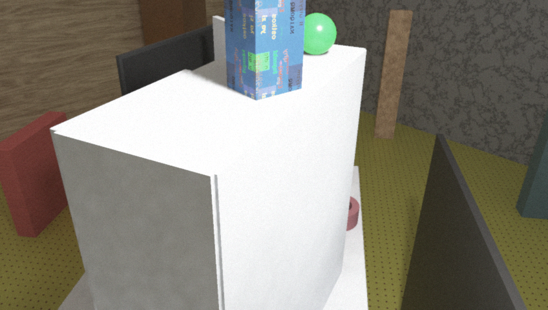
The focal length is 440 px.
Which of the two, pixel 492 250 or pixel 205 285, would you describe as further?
pixel 492 250

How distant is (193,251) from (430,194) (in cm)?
113.2

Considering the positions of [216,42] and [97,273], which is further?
[216,42]

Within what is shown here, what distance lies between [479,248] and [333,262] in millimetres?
324

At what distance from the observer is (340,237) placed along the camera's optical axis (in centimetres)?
92.7

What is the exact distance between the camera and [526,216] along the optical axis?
2.468 m

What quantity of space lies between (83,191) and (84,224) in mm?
50

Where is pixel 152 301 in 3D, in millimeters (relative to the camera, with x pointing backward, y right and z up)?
(-515, -143, -172)

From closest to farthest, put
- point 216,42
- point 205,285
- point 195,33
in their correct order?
point 205,285
point 216,42
point 195,33

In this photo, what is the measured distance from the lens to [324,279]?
878mm

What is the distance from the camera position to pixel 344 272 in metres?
1.023

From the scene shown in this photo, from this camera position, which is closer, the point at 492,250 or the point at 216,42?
the point at 492,250

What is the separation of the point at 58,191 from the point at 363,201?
1.730m

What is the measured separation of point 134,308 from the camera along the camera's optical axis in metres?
0.539

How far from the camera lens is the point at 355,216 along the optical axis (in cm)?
115.2

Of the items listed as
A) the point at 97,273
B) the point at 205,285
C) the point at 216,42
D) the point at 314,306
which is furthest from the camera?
the point at 216,42

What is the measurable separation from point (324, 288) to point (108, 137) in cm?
59.7

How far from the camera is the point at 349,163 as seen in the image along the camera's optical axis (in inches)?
33.72

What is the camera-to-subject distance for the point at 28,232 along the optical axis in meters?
2.250

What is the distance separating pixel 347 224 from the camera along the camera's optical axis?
1.149 metres

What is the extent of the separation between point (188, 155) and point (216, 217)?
66 millimetres

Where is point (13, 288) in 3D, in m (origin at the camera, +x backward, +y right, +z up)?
(-1.956, -1.159, -0.595)

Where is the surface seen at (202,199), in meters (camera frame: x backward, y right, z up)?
(-0.404, -0.066, -0.041)
